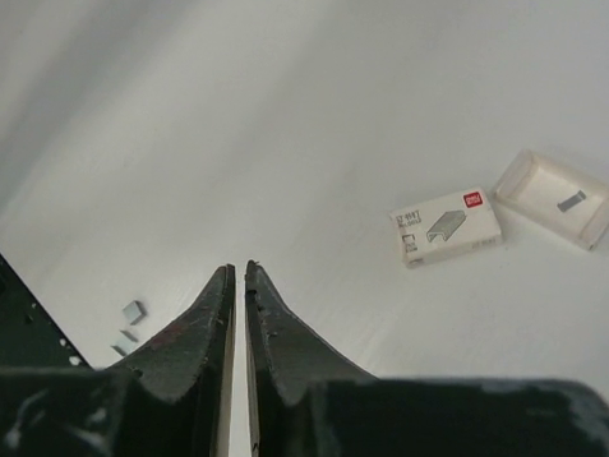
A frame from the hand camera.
Query: Does the small white staple box surpass 1.6 centimeters in width? Reply YES or NO.
Result: YES
Query: Need depth of the open white tray from the camera. Report lengths in centimeters.
Result: 26.4
Query: what length is the small white staple box
Report lengths in centimeters.
Result: 5.1
Query: The small white staple box at [446, 230] is how far from the open white tray at [558, 198], in centimeters?
Result: 6.1
